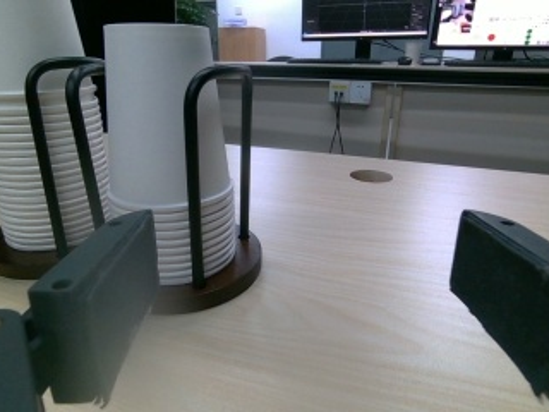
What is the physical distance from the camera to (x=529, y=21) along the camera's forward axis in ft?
4.784

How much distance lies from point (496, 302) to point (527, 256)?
0.53 inches

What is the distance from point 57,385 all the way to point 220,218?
15.3 cm

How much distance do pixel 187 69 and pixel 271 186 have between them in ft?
0.746

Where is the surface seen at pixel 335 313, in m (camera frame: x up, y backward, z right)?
(-0.060, -0.209, 0.034)

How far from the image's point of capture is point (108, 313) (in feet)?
0.235

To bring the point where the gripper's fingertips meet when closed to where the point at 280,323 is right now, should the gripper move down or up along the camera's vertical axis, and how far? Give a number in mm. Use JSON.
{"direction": "down", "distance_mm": 57}

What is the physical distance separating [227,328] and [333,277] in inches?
3.13

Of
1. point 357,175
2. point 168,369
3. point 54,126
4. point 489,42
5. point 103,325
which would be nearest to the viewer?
point 103,325

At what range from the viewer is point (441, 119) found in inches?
57.77

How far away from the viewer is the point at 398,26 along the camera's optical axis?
1679 millimetres

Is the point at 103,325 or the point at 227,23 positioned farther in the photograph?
the point at 227,23

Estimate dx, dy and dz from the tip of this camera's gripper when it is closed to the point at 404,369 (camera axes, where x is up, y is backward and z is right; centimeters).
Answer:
(-6.9, -5.9, 5.2)

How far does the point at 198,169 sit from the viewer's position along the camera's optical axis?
0.610ft

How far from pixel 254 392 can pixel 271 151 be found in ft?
1.323

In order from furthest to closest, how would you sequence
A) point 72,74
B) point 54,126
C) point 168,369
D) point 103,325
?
point 54,126 → point 72,74 → point 168,369 → point 103,325

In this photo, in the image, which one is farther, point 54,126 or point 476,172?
point 476,172

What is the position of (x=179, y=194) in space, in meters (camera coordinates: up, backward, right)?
(0.006, -0.195, -0.050)

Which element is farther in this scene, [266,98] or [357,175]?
[266,98]

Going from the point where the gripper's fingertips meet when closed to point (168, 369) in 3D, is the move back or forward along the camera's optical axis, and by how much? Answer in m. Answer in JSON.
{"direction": "forward", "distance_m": 0.059}

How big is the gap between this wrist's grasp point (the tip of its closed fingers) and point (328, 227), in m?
0.200

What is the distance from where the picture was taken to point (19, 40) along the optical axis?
0.682ft

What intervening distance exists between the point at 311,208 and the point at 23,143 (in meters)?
0.227

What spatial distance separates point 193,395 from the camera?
0.159m

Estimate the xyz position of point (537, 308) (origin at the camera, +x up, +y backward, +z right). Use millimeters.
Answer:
(-19, -68, 48)

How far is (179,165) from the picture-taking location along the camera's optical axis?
19.2cm

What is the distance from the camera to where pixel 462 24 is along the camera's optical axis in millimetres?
1557
